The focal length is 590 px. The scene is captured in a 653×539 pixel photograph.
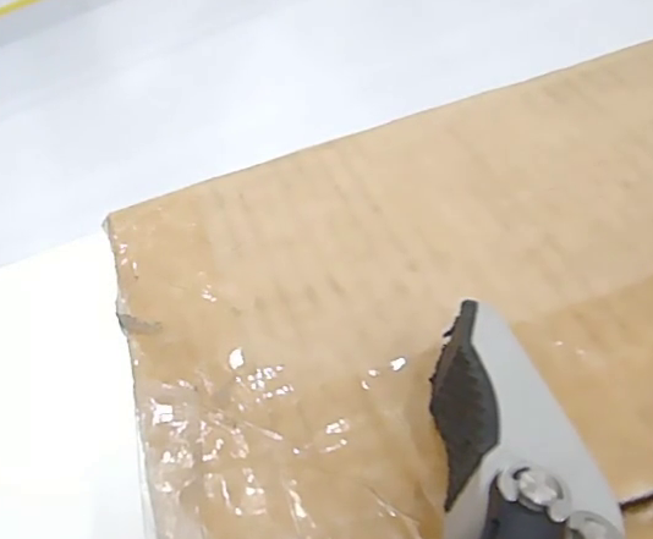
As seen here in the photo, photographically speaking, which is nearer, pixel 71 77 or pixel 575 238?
pixel 575 238

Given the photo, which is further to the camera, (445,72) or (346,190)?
(445,72)

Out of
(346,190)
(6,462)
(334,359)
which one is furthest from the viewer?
(6,462)

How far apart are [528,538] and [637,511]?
3.7cm

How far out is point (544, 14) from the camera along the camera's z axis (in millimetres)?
1812

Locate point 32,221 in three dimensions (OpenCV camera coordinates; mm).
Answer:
(-743, -127, 1395)

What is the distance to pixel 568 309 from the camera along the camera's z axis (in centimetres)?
13.6

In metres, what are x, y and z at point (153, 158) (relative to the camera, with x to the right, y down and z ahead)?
(-0.455, -0.300, 1.529)

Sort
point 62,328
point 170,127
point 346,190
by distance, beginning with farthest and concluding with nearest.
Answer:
point 170,127 → point 62,328 → point 346,190

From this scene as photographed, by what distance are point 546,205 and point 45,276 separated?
1.048ft

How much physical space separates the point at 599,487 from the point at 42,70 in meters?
2.202

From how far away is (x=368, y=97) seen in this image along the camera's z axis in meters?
1.625

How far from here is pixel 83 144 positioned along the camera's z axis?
1.594 metres

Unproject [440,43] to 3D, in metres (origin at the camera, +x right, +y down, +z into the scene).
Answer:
(0.313, -0.630, 1.757)

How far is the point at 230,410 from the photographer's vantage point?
119 mm

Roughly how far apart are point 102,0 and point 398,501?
2530mm

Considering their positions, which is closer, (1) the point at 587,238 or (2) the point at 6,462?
(1) the point at 587,238

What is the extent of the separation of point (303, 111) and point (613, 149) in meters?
1.499

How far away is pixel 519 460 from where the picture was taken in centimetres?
9.6

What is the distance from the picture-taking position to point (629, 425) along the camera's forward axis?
0.388 feet

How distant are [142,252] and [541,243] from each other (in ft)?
0.315

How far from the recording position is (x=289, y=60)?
1.781 metres

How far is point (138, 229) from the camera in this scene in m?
0.156
